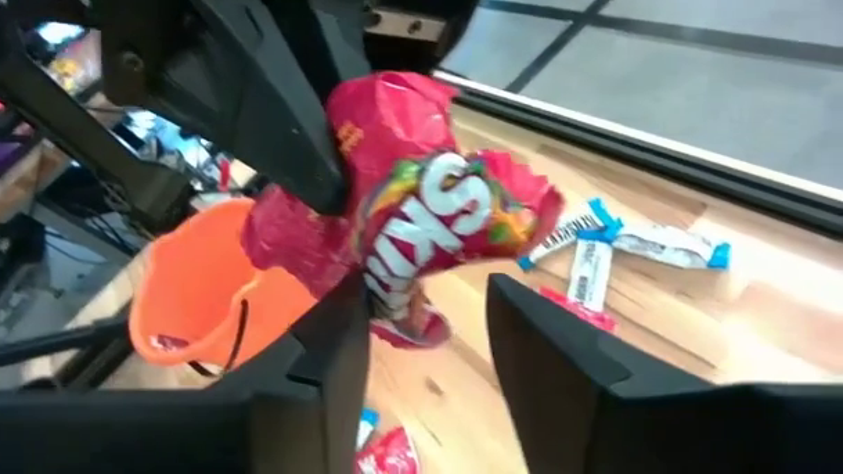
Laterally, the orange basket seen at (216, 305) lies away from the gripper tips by 21 centimeters left.
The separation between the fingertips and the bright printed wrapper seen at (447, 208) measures 3 centimeters.
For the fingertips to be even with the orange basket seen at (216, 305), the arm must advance 34 centimeters.
